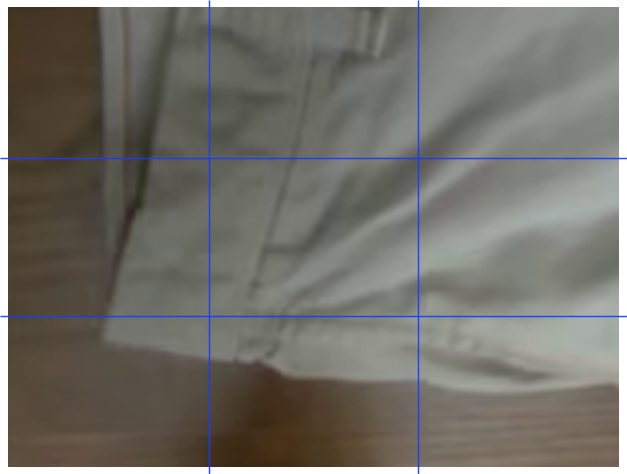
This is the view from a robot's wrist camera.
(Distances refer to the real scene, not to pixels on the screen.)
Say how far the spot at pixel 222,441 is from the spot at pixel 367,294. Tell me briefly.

~8.7 cm

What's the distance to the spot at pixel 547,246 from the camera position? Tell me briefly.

Around 30.0 cm.

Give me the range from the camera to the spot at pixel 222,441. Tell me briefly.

About 35.4 cm from the camera.

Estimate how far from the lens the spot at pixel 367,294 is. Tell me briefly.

About 30.2 cm.

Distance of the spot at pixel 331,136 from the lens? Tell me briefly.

It's about 28.8 cm away.

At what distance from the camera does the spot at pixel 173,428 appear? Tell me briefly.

It's roughly 35.1 cm from the lens.

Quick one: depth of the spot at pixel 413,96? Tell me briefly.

Somewhere near 28.5 cm.

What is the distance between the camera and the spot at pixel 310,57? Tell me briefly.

27.9 cm or so.

